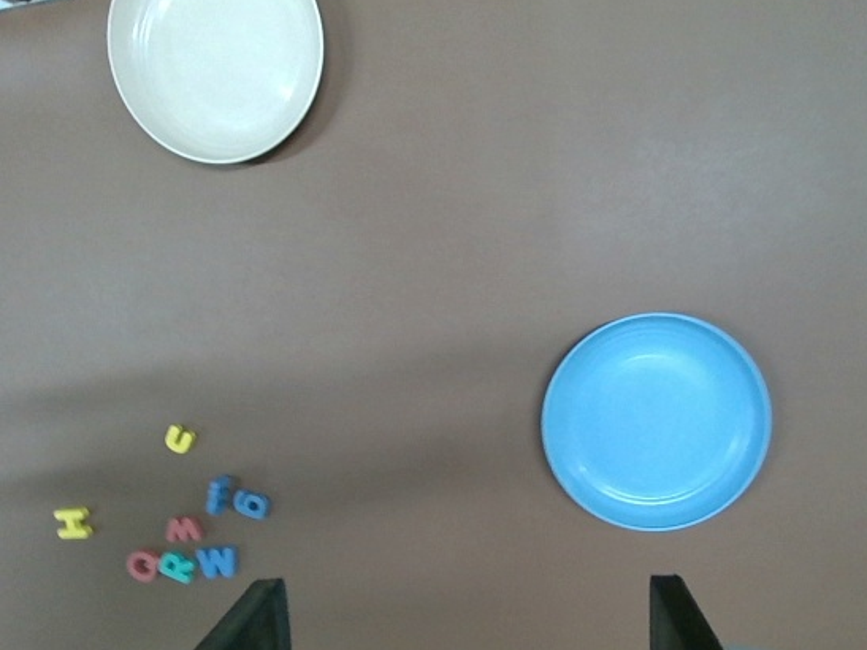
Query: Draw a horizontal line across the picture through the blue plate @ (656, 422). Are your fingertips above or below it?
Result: The fingertips appear below the blue plate @ (656, 422) in the picture.
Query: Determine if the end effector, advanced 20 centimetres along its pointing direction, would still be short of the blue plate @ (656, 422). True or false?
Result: true
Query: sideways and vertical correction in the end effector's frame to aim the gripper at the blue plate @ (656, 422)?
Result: It's 14.8 centimetres to the right and 4.1 centimetres down in the gripper's frame.
